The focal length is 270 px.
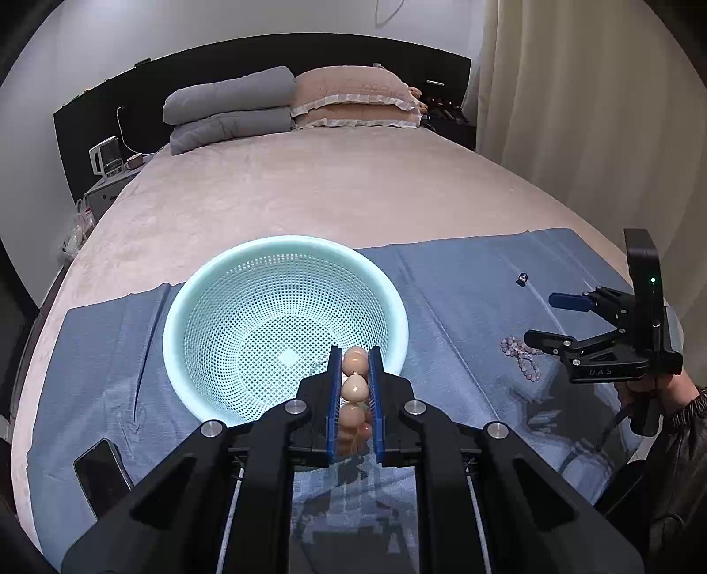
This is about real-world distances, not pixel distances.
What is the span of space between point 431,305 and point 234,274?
0.776ft

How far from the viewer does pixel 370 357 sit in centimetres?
10.9

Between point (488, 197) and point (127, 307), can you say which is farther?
point (488, 197)

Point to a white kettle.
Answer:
(106,157)

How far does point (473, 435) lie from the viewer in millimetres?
65

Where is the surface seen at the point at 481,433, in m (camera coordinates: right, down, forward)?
(0.037, 0.042, 0.062)

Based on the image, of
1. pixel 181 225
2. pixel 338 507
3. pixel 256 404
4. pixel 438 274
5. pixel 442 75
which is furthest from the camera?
pixel 442 75

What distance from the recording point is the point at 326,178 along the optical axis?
62.0 centimetres

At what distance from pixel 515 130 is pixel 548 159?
0.28m

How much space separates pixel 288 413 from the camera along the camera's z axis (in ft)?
0.23

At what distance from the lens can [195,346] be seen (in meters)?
0.22

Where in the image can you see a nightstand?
(108, 188)

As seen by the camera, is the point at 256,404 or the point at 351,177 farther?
the point at 351,177

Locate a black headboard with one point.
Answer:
(89, 133)

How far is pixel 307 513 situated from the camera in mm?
159

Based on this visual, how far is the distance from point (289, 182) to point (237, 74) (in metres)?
1.18

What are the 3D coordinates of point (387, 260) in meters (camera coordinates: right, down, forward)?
(0.052, -0.037, 0.390)

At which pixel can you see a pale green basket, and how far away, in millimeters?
(212, 274), 244 millimeters

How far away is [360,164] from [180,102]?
0.92 metres

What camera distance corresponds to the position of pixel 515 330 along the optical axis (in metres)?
0.31

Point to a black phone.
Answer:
(100, 473)

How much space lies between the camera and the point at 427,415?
0.07 metres

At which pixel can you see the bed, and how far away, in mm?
(309, 186), 583 mm
